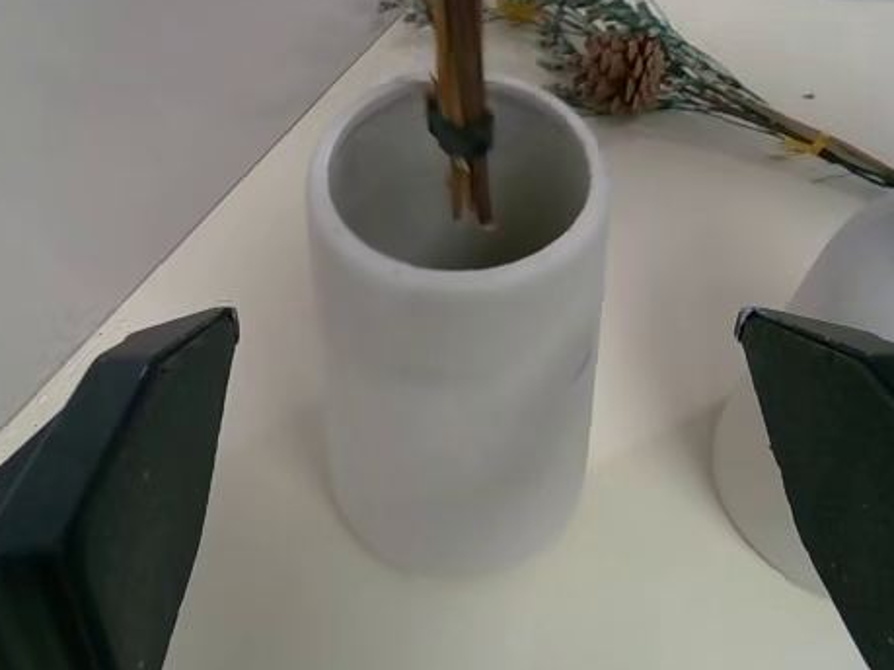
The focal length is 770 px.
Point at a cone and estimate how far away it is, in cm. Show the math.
Location: (620, 74)
Opposite edges: (578, 68), (664, 77)
Size in pixels = sqrt((664 - 578)**2 + (77 - 68)**2) = 86 px
Physical size ~ 3.7 cm
Depth = focal length * physical size / size in pixels = 770 * 3.7 / 86 = 33.1 cm
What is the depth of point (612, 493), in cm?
24.7
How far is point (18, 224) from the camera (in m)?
0.322
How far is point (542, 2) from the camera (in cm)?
35.2
